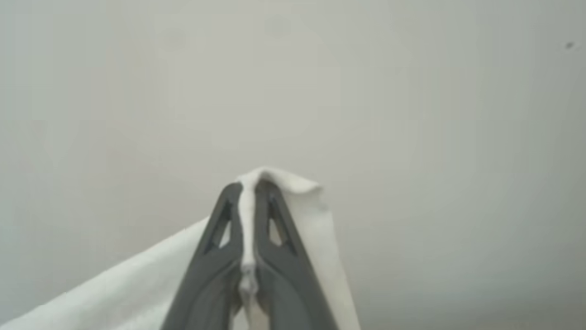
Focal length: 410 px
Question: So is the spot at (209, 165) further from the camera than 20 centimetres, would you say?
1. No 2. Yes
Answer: 2

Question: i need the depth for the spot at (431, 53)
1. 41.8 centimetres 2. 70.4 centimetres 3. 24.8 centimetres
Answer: 1

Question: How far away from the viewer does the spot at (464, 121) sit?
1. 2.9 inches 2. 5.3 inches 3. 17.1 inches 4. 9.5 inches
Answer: 3

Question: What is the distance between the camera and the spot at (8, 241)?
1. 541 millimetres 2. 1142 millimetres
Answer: 1

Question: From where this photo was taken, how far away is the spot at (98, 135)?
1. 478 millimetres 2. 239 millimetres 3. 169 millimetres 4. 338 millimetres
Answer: 1

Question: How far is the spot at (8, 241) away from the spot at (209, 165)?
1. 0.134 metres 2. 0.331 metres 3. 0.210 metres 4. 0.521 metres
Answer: 2

